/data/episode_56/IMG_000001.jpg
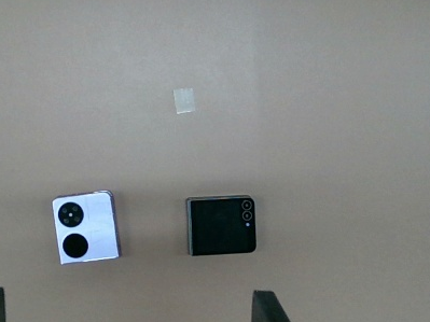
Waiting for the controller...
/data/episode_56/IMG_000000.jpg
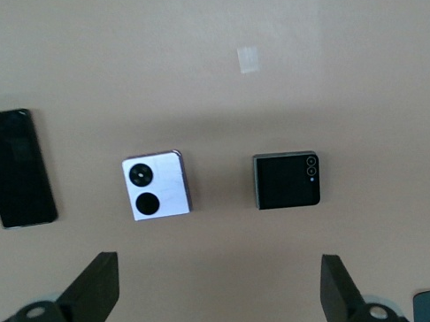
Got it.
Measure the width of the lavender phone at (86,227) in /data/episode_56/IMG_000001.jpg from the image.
7.5cm
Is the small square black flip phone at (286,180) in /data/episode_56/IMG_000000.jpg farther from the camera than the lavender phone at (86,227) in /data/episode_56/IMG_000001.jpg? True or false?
false
